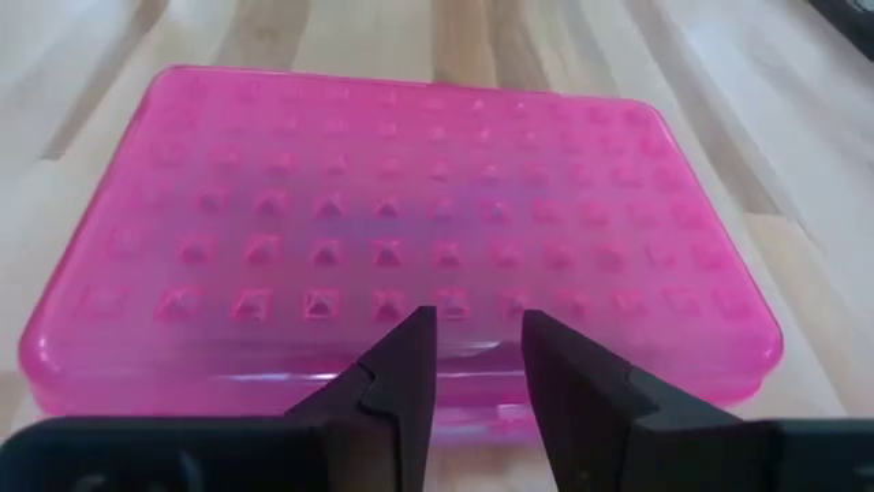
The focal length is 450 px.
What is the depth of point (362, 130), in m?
0.15
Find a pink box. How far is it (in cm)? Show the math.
Location: (317, 202)
Edge pixels: (74, 236), (753, 282)
Span in the image = sqrt((753 - 74)^2 + (282 - 236)^2) = 681 px
True span: about 19.8 cm
Distance from the camera = focal length * true span / span in the image = 450 * 19.8 / 681 = 13.1 cm
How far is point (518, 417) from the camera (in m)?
0.13
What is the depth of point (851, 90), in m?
0.36
